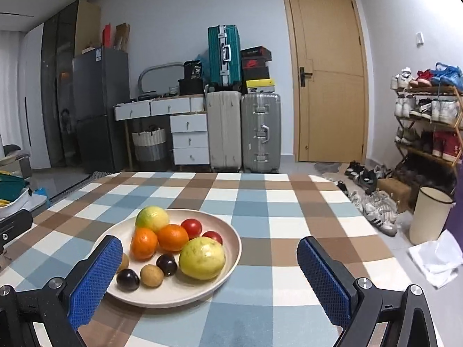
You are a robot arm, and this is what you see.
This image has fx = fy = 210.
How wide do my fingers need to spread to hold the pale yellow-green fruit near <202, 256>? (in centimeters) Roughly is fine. About 5 cm
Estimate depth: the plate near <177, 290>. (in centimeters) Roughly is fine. About 21 cm
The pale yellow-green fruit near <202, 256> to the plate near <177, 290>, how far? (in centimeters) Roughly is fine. About 5 cm
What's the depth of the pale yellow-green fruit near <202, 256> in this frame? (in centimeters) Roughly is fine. About 21 cm
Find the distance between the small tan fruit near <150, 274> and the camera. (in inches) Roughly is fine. About 8 in
